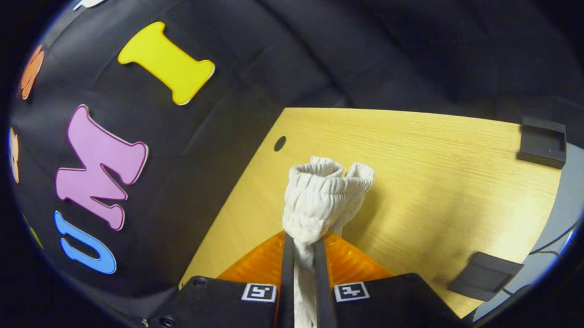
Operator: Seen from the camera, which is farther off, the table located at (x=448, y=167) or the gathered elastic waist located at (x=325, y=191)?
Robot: table
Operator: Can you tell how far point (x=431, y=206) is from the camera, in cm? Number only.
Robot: 18.8
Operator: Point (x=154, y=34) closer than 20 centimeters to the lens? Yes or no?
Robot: No.
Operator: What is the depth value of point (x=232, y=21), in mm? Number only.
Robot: 466
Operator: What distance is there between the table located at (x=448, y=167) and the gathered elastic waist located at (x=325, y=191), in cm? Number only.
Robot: 17.8
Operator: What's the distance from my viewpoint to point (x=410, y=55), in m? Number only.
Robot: 0.444
